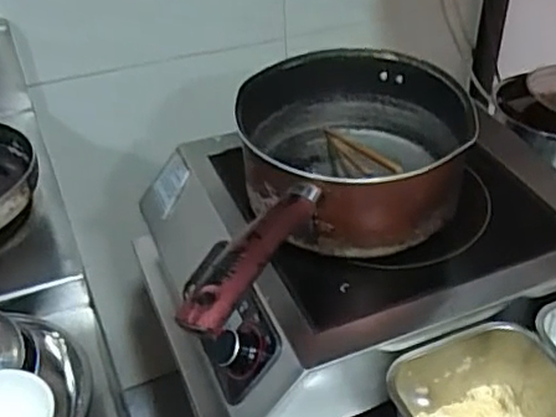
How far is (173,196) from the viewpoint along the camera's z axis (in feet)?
2.577

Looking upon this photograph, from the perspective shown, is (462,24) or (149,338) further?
(149,338)

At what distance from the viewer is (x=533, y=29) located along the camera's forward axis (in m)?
1.309

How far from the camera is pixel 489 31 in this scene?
1.356m

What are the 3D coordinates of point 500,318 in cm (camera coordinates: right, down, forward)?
(20.8, 10.2, 62.4)

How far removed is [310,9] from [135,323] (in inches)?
29.15

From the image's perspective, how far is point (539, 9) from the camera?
1266mm

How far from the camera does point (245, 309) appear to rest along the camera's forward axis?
24.58 inches

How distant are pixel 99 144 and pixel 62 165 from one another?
76 mm

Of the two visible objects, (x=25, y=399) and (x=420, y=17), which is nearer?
(x=25, y=399)

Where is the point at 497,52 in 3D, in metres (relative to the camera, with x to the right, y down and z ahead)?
(0.444, -0.315, 1.387)

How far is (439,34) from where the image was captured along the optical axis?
1.400 meters

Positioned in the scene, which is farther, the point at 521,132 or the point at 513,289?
the point at 521,132

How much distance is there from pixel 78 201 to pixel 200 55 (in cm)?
34.0

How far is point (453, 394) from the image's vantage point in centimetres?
63.9

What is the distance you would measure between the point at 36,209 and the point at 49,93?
0.283 m

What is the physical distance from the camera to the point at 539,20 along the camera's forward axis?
1.284 metres

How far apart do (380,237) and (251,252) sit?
177 millimetres

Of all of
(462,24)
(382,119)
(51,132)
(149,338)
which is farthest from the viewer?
(149,338)

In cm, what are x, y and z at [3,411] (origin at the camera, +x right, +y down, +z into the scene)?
(-26.5, 19.7, 68.5)

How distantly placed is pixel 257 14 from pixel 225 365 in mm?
752

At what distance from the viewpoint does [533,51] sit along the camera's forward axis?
1.340 meters

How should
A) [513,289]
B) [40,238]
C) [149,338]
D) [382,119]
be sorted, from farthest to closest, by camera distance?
[149,338], [40,238], [382,119], [513,289]
